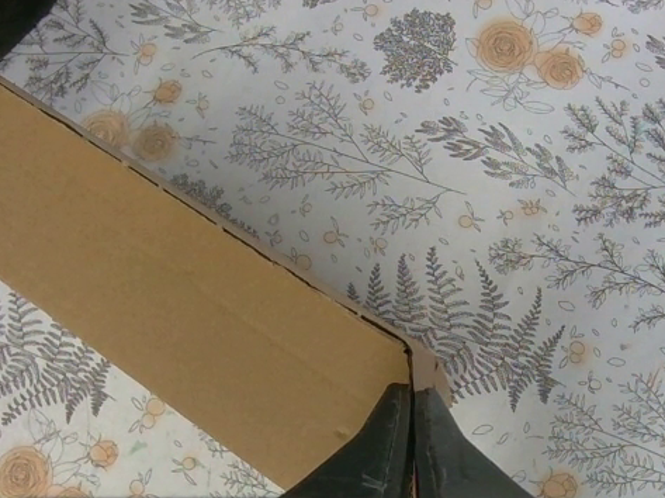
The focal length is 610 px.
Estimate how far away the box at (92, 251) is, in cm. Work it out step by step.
True size ≈ 5.9 cm
Endpoints: (52, 314), (144, 171)
Apparent size = sqrt((144 - 52)^2 + (314 - 171)^2) = 170 px
Distance = focal length * true size / apparent size = 610 * 5.9 / 170 = 21.2 cm
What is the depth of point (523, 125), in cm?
40.1
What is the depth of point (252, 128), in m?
0.418
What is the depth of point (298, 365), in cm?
19.5
